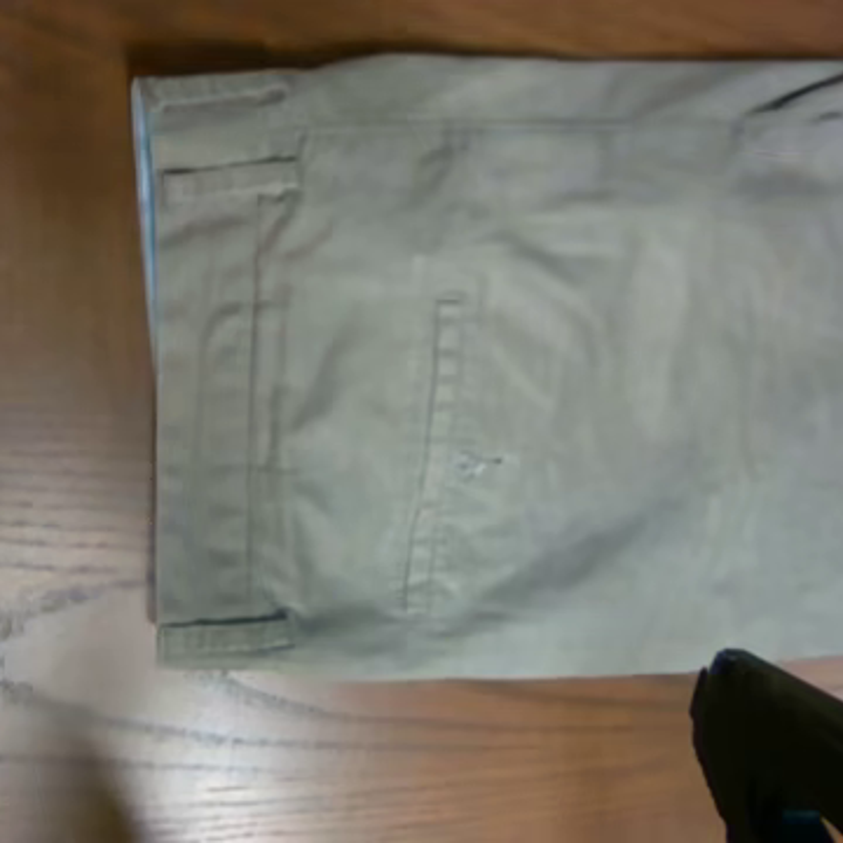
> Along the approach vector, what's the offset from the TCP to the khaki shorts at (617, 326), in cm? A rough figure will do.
24
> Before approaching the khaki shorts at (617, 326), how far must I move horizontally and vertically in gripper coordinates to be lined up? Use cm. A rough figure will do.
12 right, 3 down
